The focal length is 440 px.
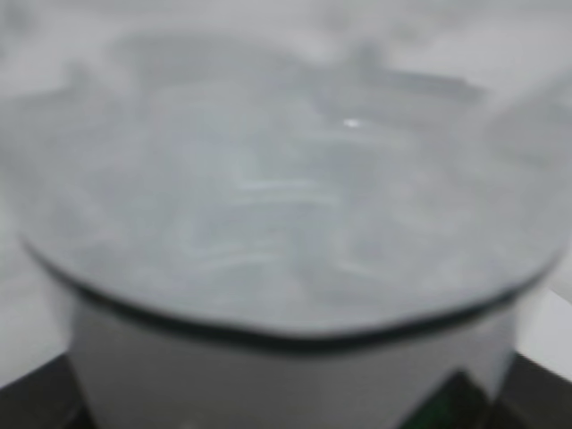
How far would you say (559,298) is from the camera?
0.40m
